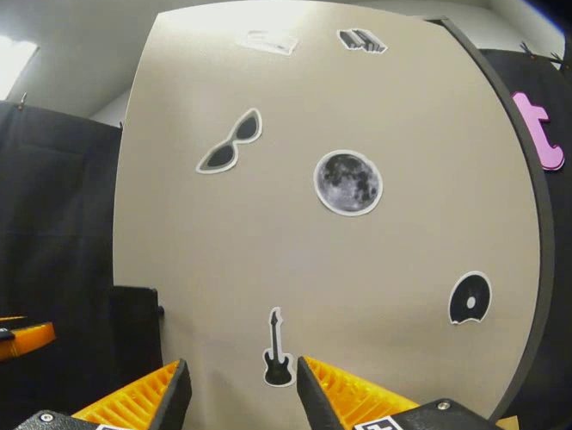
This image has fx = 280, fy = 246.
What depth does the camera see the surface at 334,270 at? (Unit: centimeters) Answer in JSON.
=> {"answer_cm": 13.7}
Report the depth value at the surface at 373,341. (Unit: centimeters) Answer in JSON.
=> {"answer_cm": 12.4}
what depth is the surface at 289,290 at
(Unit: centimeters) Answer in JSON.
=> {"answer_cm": 14.0}
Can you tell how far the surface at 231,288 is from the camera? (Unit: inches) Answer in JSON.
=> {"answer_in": 5.8}
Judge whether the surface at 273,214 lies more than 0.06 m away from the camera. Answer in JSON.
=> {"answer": true}
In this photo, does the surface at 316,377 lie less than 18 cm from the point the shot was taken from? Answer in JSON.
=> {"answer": true}
